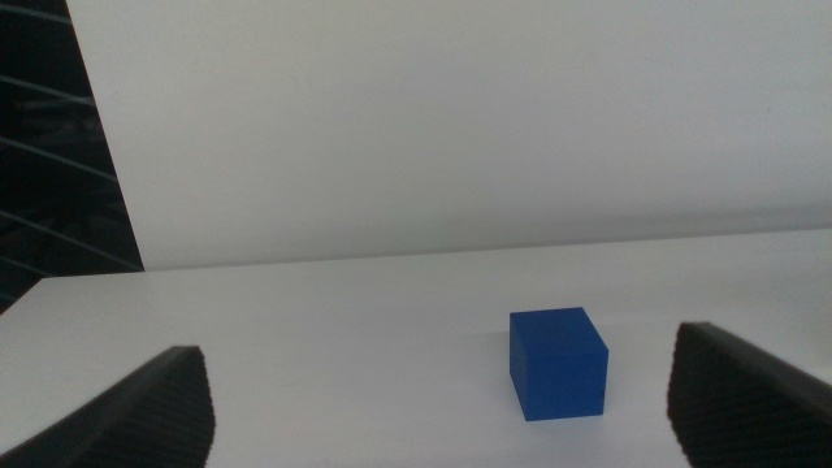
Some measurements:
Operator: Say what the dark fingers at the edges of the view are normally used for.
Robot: They are normally used for gripping and holding objects.
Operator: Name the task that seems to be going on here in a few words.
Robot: Picking up a blue cube
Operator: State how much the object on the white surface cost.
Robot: I can't tell its price from a photo.
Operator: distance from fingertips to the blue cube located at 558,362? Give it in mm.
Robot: 254 mm
